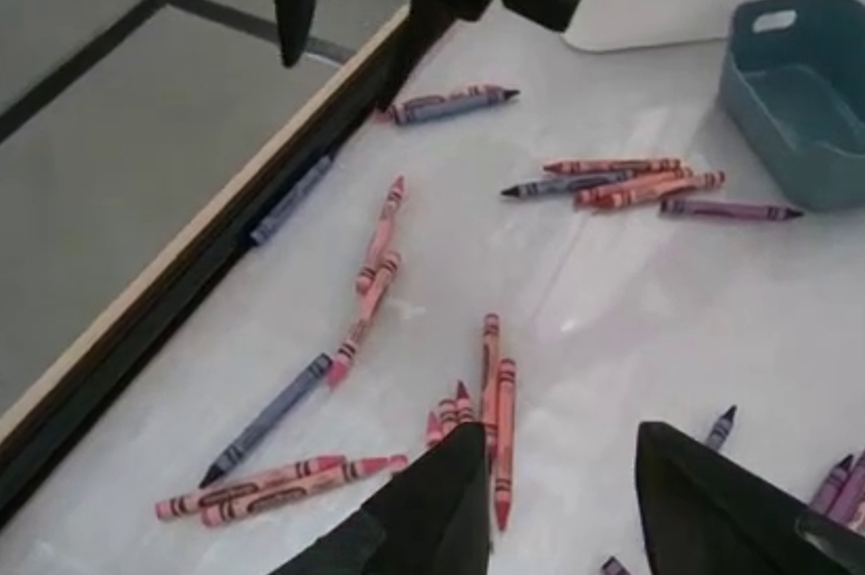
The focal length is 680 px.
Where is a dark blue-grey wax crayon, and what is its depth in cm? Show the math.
Position in the image: (313, 372)
Endpoints: (201, 488), (328, 357)
Apparent size = √((328 - 201)² + (488 - 357)²) = 182 px
Physical size ≈ 9.1 cm
Distance from the camera = focal length · physical size / apparent size = 680 · 9.1 / 182 = 34.0 cm
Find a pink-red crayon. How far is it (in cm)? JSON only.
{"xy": [183, 506], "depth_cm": 32.6}
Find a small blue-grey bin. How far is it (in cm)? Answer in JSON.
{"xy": [840, 108], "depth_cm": 49.8}
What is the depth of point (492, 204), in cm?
44.1
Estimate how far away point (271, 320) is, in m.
0.389
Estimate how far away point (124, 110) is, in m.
1.589
